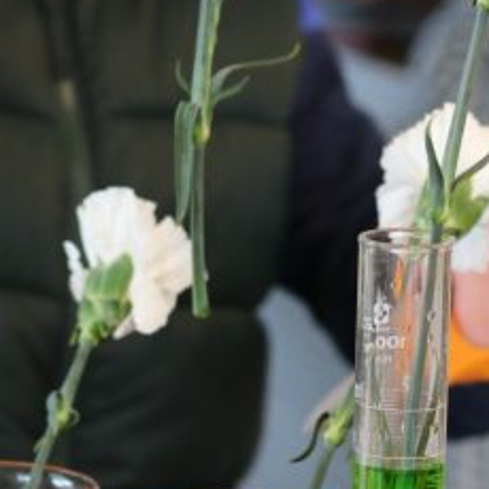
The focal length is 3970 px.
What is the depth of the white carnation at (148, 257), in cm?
122.6
